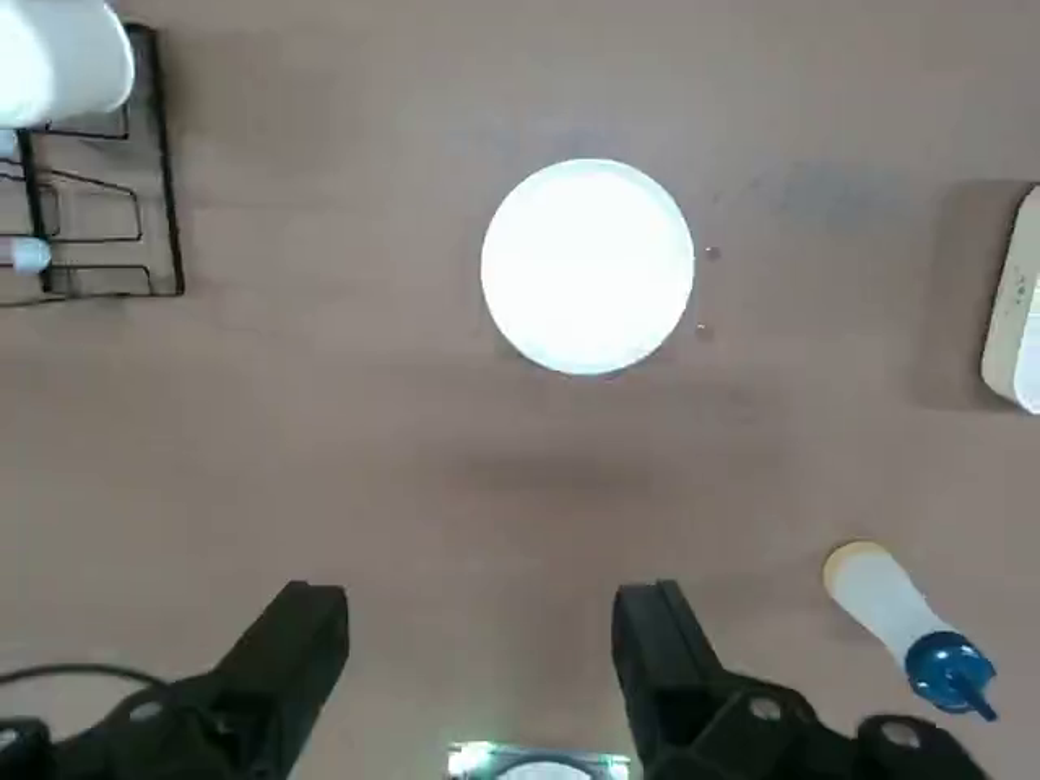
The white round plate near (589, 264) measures 0.183 m across.
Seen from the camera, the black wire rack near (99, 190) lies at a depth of 0.570 m.
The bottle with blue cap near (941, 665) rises 0.176 m from the tabletop.
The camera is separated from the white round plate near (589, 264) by 0.559 m.
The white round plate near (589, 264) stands 0.020 m high.
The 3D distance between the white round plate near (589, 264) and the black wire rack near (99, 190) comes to 0.451 m.
